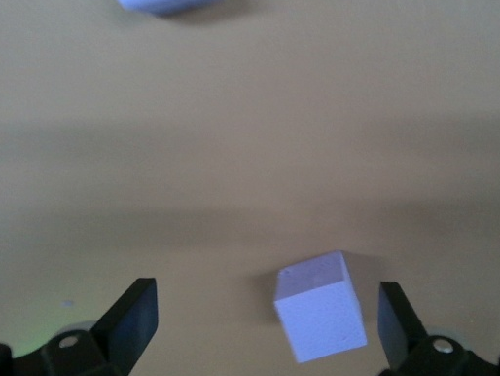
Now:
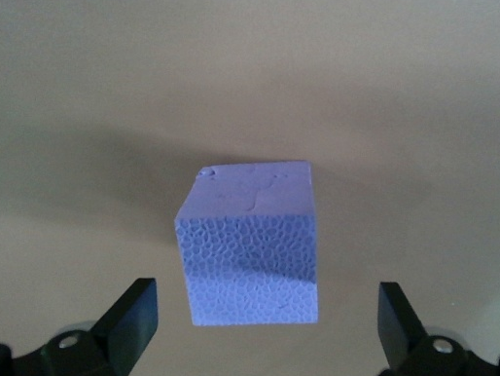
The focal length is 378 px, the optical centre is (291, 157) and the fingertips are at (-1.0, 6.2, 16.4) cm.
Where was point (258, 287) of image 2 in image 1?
[327, 330]
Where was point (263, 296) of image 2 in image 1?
[331, 335]
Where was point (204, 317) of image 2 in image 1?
[303, 356]
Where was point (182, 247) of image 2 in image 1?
[281, 319]
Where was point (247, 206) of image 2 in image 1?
[309, 286]
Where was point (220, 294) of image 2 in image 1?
[308, 339]
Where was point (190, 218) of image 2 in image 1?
[281, 301]
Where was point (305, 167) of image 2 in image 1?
[338, 253]
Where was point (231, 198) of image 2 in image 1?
[299, 283]
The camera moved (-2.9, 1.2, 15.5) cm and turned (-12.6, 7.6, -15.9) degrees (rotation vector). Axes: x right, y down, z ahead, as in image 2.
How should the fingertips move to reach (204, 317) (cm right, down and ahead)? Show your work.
Match in image 1: (303, 356)
Lens distortion: small
With the camera's turn undone = (303, 356) rotated by (12.6, -7.6, 15.9) degrees = (214, 252)
Parallax in y = 252 - 317 = -65 px
Pixels from centre = 252 - 157 = 95 px
Depth = (focal length * move down - pixels from centre * move ahead) / parallax = (378 * 1.2 - 95 * 15.5) / (-65) = (453.6 - 1472.5) / (-65) = -1018.9 / (-65) = 15.7 cm
Right of the camera = (x - centre x) * depth / focal length = (204 - 291) * 15.7 / 378 = -3.6 cm
Down from the camera = (y - centre y) * depth / focal length = (317 - 157) * 15.7 / 378 = 6.6 cm
From the fingertips = (right, down, depth) - fingertips = (-3.6, 6.6, 15.7) - (-1.0, 6.2, 16.4) = (-2.6, 0.4, -0.7) cm
Between the fingers? maybe
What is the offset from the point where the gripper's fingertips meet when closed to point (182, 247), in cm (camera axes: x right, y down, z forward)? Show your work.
Match in image 1: (281, 319)
Lens distortion: small
With the camera's turn undone = (281, 319) rotated by (12.6, -7.6, 15.9) degrees = (202, 216)
Parallax in y = 216 - 247 = -31 px
Pixels from centre = 216 - 157 = 59 px
Depth = (focal length * move down - pixels from centre * move ahead) / parallax = (378 * 1.2 - 59 * 15.5) / (-31) = (453.6 - 914.5) / (-31) = -460.9 / (-31) = 14.9 cm
Right of the camera = (x - centre x) * depth / focal length = (182 - 291) * 14.9 / 378 = -4.3 cm
Down from the camera = (y - centre y) * depth / focal length = (247 - 157) * 14.9 / 378 = 3.5 cm
From the fingertips = (right, down, depth) - fingertips = (-4.3, 3.5, 14.9) - (-1.0, 6.2, 16.4) = (-3.3, -2.7, -1.5) cm
Between the fingers? no
